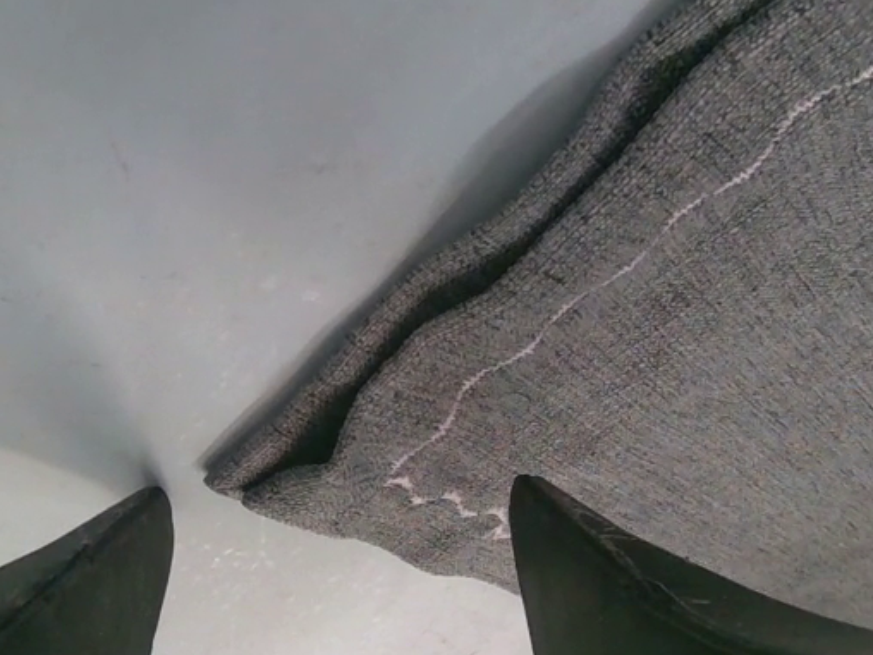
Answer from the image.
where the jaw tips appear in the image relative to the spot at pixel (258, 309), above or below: Below.
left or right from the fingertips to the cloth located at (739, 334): Right.
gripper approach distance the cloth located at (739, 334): 26 millimeters.
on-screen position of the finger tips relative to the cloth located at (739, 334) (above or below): Below.
